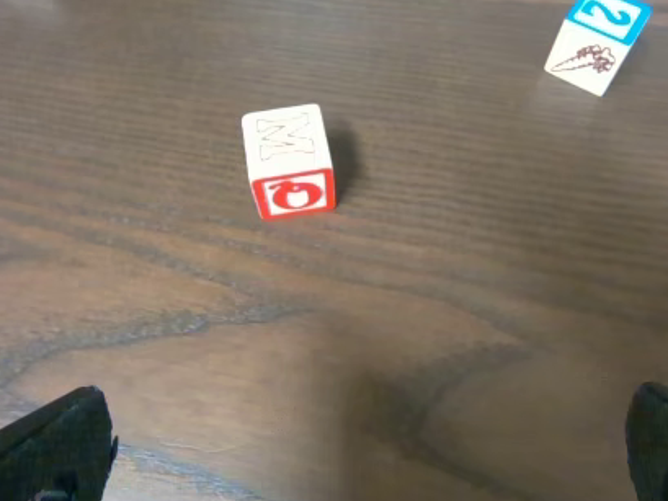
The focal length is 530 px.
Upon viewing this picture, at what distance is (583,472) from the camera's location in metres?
0.17

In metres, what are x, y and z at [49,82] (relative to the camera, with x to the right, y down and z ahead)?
(-0.132, -0.079, 0.250)

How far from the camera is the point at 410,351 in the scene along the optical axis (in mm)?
187

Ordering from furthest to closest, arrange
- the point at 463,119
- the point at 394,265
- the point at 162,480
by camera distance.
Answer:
the point at 463,119 > the point at 394,265 > the point at 162,480

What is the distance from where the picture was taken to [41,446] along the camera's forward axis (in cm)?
8.4

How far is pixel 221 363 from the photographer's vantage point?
7.45 inches

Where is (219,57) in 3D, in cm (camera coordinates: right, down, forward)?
(-5.4, -9.2, 25.3)

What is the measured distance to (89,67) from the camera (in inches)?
9.98

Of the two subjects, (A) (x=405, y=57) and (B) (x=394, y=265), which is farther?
(A) (x=405, y=57)

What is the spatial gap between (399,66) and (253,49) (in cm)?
7.1

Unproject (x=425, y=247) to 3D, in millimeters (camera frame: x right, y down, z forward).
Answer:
(36, -1, 205)

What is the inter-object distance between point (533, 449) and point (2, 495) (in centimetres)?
14.9

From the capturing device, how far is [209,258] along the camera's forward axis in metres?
0.21

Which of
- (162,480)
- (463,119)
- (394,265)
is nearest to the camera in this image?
(162,480)

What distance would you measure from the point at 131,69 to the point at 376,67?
0.12 metres

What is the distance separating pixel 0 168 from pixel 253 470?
0.17 metres

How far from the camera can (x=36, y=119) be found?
241 mm

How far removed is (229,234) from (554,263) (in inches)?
4.98

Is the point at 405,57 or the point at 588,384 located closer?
the point at 588,384

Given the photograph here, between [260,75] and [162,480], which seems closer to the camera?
[162,480]

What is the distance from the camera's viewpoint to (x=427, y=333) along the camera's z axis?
7.47 inches

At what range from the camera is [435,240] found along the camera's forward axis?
20.6cm
